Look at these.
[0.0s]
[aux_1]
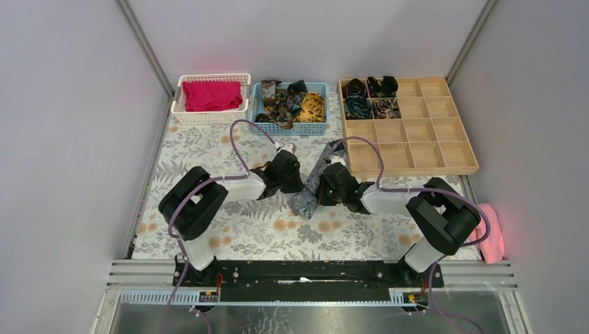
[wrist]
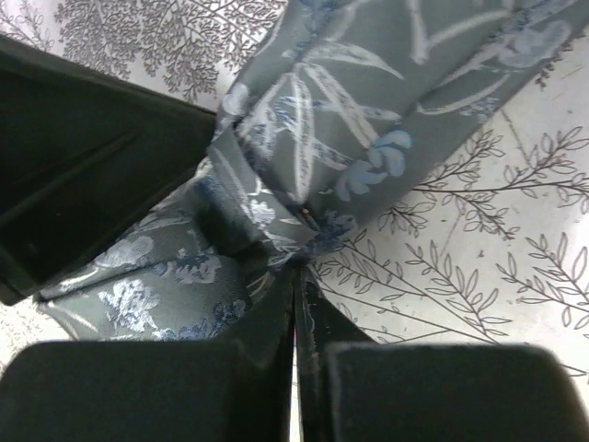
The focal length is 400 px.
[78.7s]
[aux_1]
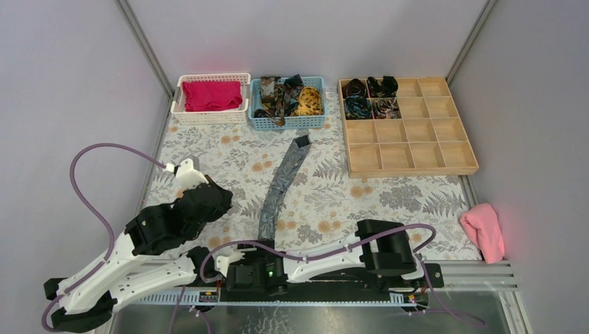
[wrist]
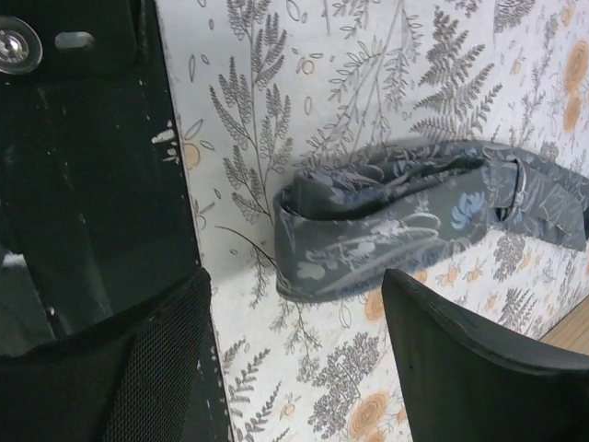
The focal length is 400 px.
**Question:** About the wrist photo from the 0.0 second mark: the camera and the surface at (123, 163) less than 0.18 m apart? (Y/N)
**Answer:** Y.

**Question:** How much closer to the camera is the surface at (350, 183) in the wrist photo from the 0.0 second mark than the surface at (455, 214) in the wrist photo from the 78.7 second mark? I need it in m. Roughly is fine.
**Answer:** 0.07 m.

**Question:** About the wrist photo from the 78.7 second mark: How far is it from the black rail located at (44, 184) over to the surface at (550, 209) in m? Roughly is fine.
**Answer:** About 0.38 m.

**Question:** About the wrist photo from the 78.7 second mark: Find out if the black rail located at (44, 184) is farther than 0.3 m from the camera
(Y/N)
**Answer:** N.

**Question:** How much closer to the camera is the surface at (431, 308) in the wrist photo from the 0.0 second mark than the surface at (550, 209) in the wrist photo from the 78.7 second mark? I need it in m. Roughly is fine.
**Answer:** 0.22 m.

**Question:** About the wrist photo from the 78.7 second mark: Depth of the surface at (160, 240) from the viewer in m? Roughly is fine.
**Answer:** About 0.16 m.

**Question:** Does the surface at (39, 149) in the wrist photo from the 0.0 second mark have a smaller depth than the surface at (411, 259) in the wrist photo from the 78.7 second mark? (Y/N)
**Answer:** Y.

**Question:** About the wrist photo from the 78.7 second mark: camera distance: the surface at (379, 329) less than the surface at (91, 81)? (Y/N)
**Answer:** N.

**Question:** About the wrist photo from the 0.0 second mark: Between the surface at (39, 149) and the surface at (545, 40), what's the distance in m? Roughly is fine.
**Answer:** About 0.13 m.

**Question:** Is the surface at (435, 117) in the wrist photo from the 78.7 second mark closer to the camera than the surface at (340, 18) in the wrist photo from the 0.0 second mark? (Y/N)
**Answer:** N.

